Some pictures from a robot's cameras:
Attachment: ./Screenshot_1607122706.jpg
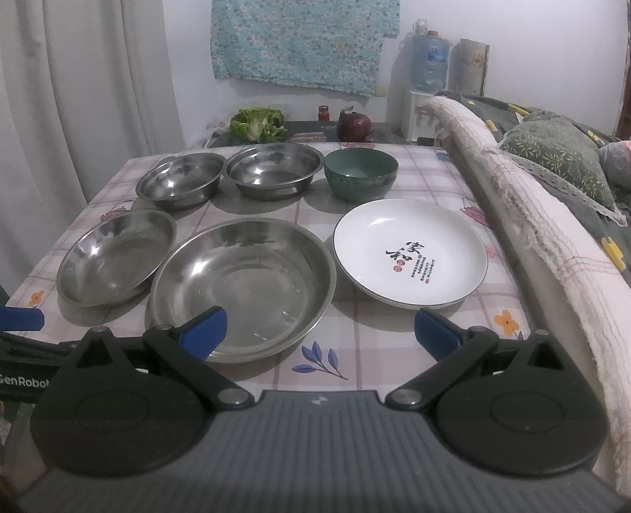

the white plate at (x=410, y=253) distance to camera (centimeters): 35.2
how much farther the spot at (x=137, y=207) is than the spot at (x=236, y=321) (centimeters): 17.8
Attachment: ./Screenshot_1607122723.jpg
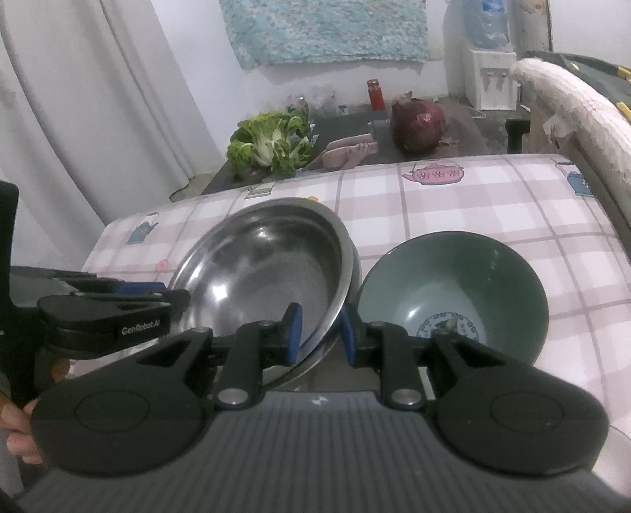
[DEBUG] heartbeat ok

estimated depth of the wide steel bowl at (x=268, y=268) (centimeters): 23.0
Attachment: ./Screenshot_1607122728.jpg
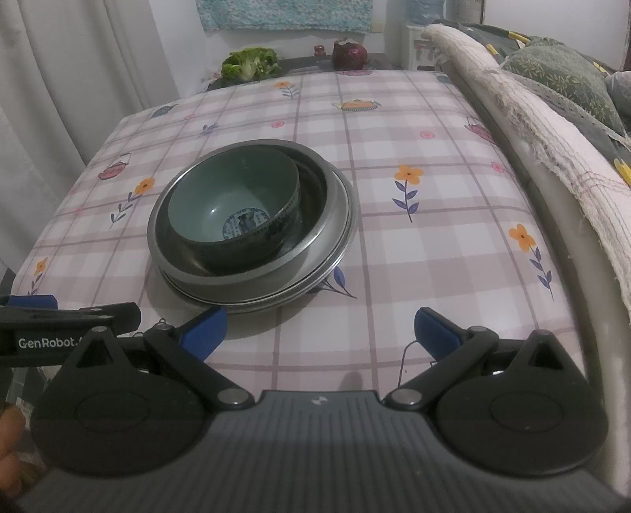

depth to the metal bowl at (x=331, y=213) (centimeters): 22.3
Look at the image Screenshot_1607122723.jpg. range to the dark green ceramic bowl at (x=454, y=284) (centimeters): 19.5
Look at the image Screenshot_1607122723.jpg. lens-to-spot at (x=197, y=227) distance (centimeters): 38.1
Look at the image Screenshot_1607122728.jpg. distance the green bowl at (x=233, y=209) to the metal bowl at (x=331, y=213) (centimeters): 11.3
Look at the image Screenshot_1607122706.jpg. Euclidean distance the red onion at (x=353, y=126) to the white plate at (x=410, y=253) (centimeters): 49.5
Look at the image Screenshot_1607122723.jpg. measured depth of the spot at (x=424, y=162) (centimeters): 35.8
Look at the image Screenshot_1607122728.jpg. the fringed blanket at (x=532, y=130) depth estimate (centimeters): 31.7
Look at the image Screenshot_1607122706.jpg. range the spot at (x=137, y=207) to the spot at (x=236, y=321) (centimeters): 33.7
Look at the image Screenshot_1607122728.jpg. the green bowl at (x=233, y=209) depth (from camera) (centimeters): 28.4
